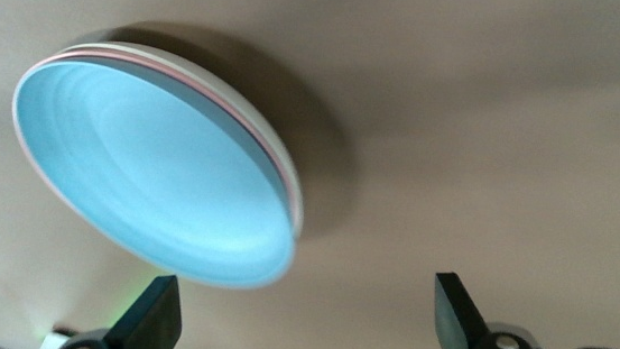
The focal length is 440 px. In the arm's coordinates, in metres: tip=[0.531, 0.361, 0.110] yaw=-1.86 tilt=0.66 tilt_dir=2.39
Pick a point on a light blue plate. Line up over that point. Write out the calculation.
Light blue plate: at (145, 156)
Going straight down, the gripper lands at: (379, 109)
Error right in the image ≈ -0.164 m
Error up in the image ≈ -0.067 m
Image right, in the arm's axes = (cos(yaw), sin(yaw)) = (cos(-1.86), sin(-1.86)) = (-0.285, -0.958)
Image up, in the arm's axes = (-sin(yaw), cos(yaw)) = (0.958, -0.285)
Move = error right * image right + error up * image up = -0.164 * (-0.285, -0.958) + (-0.067) * (0.958, -0.285) = (-0.017, 0.176) m
Goal = tip + move = (0.531, 0.361) + (-0.017, 0.176) = (0.514, 0.537) m
Distance to move = sqrt((-0.017)^2 + 0.176^2) = 0.177 m
Lined up before moving (within 0.02 m)? 0.177 >= 0.02, so no
